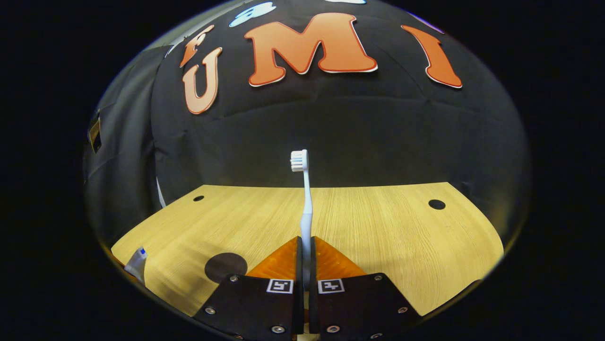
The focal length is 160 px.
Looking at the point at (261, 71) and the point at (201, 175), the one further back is the point at (201, 175).
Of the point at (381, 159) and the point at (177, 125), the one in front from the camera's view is the point at (381, 159).
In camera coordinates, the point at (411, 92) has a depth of twenty-eight centimetres.
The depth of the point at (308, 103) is thirty-seven centimetres.
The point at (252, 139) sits forty-seven centimetres from the camera.
